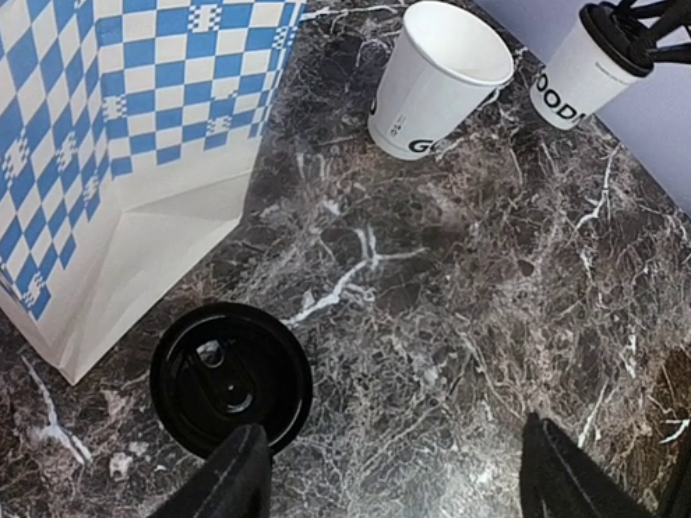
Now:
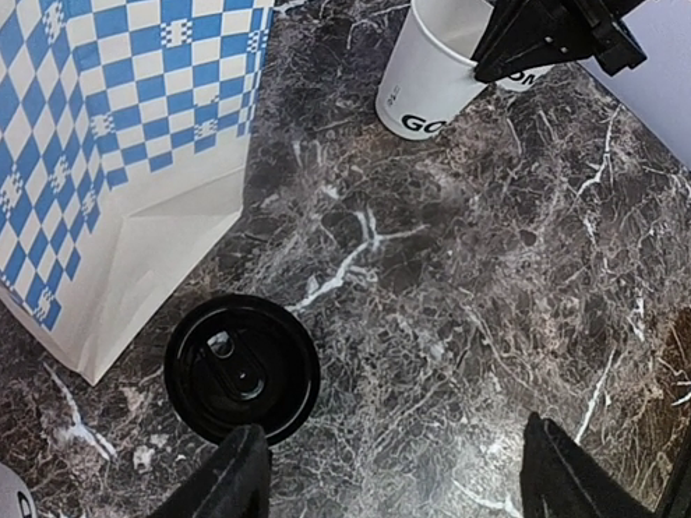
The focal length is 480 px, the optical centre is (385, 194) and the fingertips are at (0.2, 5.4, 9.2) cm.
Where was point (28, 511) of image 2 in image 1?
out of view
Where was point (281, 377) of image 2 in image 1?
[271, 392]
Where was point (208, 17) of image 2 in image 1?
[239, 5]
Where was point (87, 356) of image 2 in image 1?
[70, 353]
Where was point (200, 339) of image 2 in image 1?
[189, 346]
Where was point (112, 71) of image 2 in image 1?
[132, 51]
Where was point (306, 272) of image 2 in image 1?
[302, 287]
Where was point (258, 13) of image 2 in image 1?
[290, 8]
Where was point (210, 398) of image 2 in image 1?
[195, 408]
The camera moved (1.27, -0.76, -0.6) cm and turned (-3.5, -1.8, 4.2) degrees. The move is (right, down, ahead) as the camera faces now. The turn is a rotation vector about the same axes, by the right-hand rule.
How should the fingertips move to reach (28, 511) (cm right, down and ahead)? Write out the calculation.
In image 1: out of view, so can't triangulate
Depth ~ 16.5 cm
Right of the camera ~ -18.9 cm
Down from the camera ~ 16.8 cm
Offset = (right, down, depth) - fingertips = (-18.9, 16.8, 16.5) - (0.2, 5.4, 9.2) = (-19.1, 11.4, 7.3) cm
If I closed now, would that point be between the fingertips? no
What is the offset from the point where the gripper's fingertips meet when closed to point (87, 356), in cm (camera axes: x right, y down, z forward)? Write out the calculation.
In image 1: (70, 353)
Lens distortion: significant, but it mostly cancels in the depth
Without the rotation = (70, 353) rotated by (3.5, 1.8, -4.2) degrees = (108, 339)
Shift in x = 108 - 87 = 21 px
Pixels from centre = 108 - 385 = -277 px
Depth = (focal length * move right - pixels from centre * move ahead) / shift = (480 * 1.27 - (-277) * (-0.6)) / 21 = (609.6 - 166.2) / 21 = 443.4 / 21 = 21.1 cm
Right of the camera ~ -15.8 cm
Down from the camera ~ 8.6 cm
Offset = (right, down, depth) - fingertips = (-15.8, 8.6, 21.1) - (0.2, 5.4, 9.2) = (-16.0, 3.2, 11.9) cm
If I closed now, would that point be between the fingertips? no
